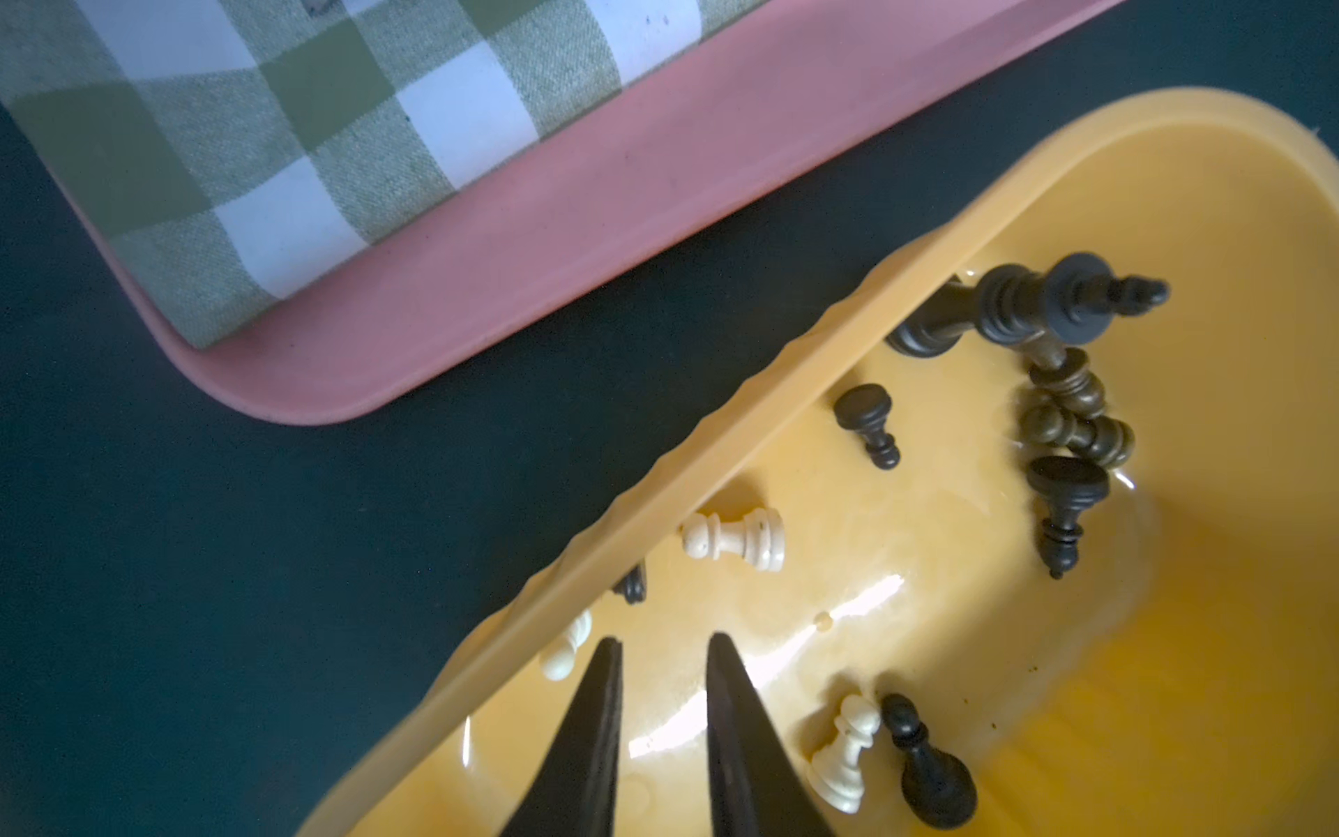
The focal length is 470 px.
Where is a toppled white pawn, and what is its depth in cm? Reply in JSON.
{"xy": [755, 538], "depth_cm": 13.0}
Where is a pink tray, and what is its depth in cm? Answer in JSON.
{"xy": [816, 71], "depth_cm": 12.0}
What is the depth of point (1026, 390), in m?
0.15
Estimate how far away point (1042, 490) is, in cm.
14.4
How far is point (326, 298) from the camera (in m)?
0.12
